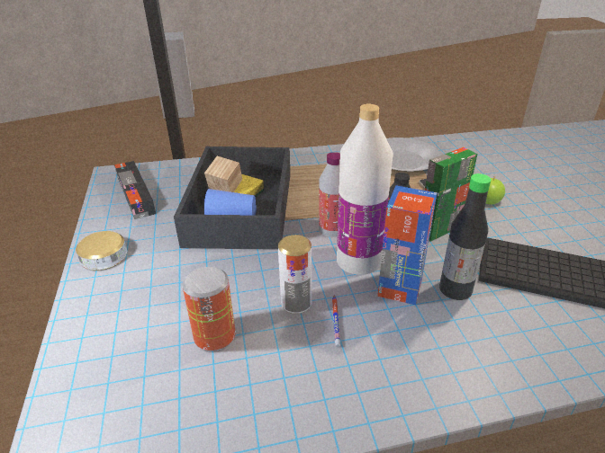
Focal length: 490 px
Operator: Which sits further from the lens, the cube @ x=223, y=174 or the box @ x=405, y=244? Use a full sentence.
Robot: Of the box @ x=405, y=244 and the cube @ x=223, y=174, the one with the larger depth is the cube.
Operator: Farther one, the surface at x=407, y=256 or the surface at x=453, y=188? Use a full sentence.
Robot: Of the surface at x=407, y=256 and the surface at x=453, y=188, the camera is farther from the surface at x=453, y=188.
Operator: Tell me how far into the scene the bottle @ x=363, y=194 sits, measured from the camera. Use a full sentence.
Robot: In this image, the depth of the bottle @ x=363, y=194 is roughly 80.4 centimetres.
Operator: Out of the surface at x=195, y=329 and the can @ x=101, y=250, which is closer in? Use a full sentence.
Robot: Of the can @ x=101, y=250 and the surface at x=195, y=329, the one nearer the lens is the surface at x=195, y=329.
Operator: Checking: how far is the surface at x=472, y=392 from my camera right now? Use a full sentence.
Robot: From the viewpoint of this photo, the surface at x=472, y=392 is 69.1 centimetres away.
Operator: Relative to the camera, is the surface at x=534, y=277 nearer than the surface at x=492, y=194? Answer yes or no.
Robot: Yes.
